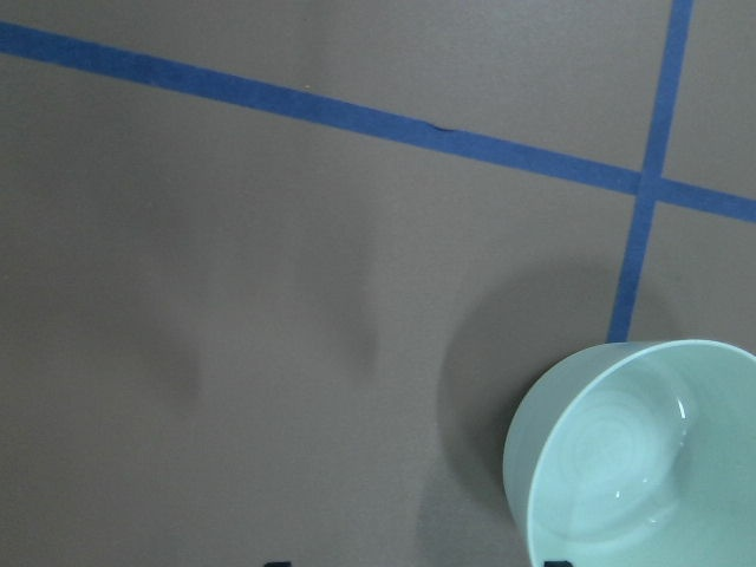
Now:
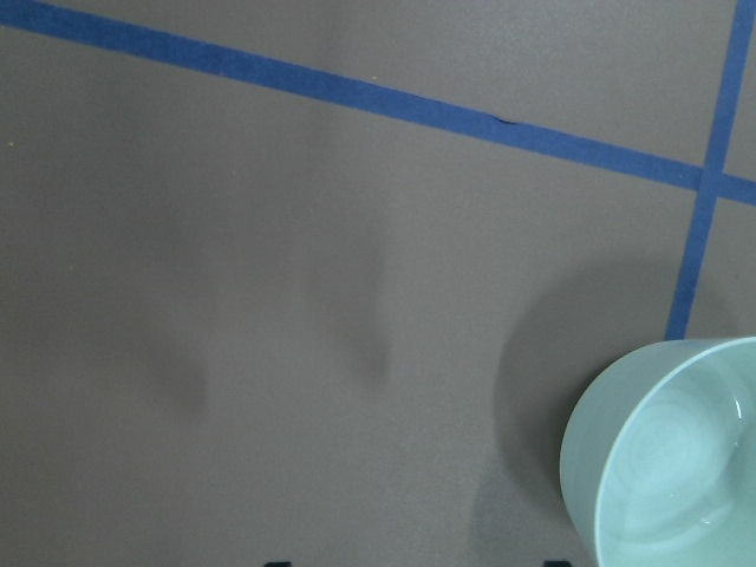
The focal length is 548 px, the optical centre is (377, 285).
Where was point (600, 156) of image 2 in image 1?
[538, 162]
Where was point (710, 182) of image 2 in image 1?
[649, 187]
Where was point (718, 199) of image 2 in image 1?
[657, 203]
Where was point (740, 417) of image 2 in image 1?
[683, 417]
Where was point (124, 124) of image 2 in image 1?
[61, 136]
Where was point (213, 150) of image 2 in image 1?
[150, 160]
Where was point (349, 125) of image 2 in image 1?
[285, 134]
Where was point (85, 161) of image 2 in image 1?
[23, 172]
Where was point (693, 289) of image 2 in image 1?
[635, 292]
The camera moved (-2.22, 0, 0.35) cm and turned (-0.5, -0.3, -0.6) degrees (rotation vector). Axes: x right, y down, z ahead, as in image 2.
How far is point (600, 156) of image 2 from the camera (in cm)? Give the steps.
In image 1: (538, 162)
Lens distortion: small
Without the rotation = (538, 162) rotated by (0.5, 0.3, 0.6) degrees = (543, 158)
Parallax in x = 543 - 600 = -57 px
Pixels from centre = 543 - 377 = 166 px
Depth = (focal length × move right - pixels from centre × move ahead) / parallax = (548 × (-2.22) - 166 × 0.35) / (-57) = (-1216.56 - 58.1) / (-57) = -1274.66 / (-57) = 22.4 cm
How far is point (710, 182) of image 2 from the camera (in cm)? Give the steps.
In image 1: (649, 187)
Lens distortion: small
Without the rotation = (649, 187) rotated by (0.5, 0.3, 0.6) degrees = (654, 185)
Parallax in x = 654 - 710 = -56 px
Pixels from centre = 654 - 377 = 277 px
Depth = (focal length × move right - pixels from centre × move ahead) / parallax = (548 × (-2.22) - 277 × 0.35) / (-56) = (-1216.56 - 96.95) / (-56) = -1313.51 / (-56) = 23.5 cm
